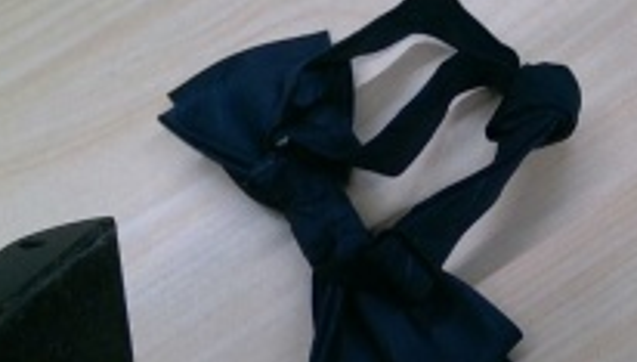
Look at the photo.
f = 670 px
How much extra distance from the camera does point <635, 47> have compared with point <332, 341>? [centimeters] Leave out the unit.
2.3
How far off is point <477, 270> from point <143, 341>? [centimeters] Leave out the unit.
8.9
Measure how far point <635, 47> and point <332, 341> are from each other. [centimeters] Leave out the unit.
11.5
distance point <582, 41> and point <208, 7>
[centimeters] Leave out the unit.
11.0
Where along the depth axis is point <582, 41>, counting from the camera? [centimeters] Leave out the unit.
18.3
